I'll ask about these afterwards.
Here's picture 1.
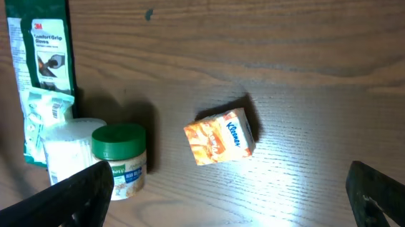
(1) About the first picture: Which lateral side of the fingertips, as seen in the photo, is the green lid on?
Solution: left
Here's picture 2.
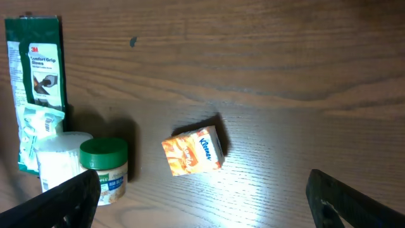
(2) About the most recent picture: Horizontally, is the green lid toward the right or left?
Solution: left
